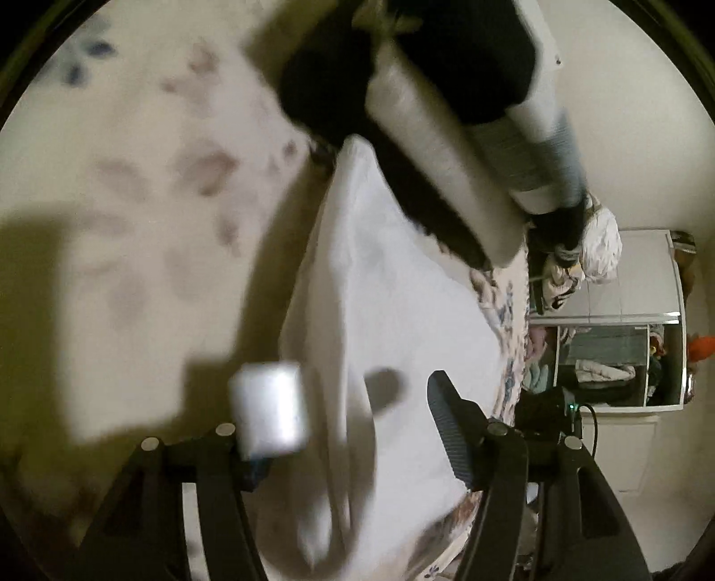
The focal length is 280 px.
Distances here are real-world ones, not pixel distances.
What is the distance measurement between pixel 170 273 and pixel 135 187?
0.038 m

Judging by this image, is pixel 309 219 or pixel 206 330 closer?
pixel 206 330

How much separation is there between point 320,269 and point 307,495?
0.320 ft

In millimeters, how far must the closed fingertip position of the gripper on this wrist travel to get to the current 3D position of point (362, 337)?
20

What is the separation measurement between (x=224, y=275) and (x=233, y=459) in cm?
6.8

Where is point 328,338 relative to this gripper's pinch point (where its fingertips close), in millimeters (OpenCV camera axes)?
(-11, -20, -28)

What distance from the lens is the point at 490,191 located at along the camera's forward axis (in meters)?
0.174

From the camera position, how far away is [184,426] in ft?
0.285

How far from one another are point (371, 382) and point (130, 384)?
0.406ft

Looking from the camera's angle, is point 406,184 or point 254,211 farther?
point 406,184

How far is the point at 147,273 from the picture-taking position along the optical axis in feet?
0.255

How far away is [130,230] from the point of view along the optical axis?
71mm

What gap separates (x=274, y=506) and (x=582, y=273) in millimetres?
1846

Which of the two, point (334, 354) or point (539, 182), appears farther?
point (539, 182)

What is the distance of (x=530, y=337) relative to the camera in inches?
87.01

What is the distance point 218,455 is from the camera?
0.062 metres

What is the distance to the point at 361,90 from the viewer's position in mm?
112

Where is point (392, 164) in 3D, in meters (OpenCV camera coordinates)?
(0.023, -0.086, 0.159)

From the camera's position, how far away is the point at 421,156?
0.143 meters

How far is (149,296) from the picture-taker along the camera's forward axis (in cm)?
7.8

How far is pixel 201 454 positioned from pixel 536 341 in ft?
9.113

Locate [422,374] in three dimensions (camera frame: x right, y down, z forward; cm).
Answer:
(4.7, 5.4, 18.6)

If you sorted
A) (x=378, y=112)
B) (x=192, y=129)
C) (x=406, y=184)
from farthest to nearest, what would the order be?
1. (x=406, y=184)
2. (x=378, y=112)
3. (x=192, y=129)

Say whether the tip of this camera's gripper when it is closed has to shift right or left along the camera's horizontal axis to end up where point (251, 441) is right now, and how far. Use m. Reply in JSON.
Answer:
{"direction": "left", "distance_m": 0.032}

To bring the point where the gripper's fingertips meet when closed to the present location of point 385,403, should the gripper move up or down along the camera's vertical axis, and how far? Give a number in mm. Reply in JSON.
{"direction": "down", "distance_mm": 30}

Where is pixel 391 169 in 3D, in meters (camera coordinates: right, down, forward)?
(0.023, -0.085, 0.162)

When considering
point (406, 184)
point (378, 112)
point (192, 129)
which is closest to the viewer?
point (192, 129)
